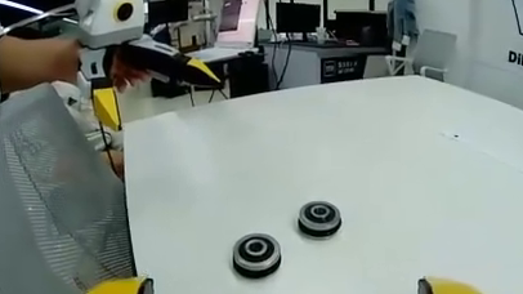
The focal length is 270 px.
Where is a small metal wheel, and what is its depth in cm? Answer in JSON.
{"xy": [258, 257], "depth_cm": 21.8}
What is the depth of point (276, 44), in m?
2.50
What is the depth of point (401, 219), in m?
0.28
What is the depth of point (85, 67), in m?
0.23
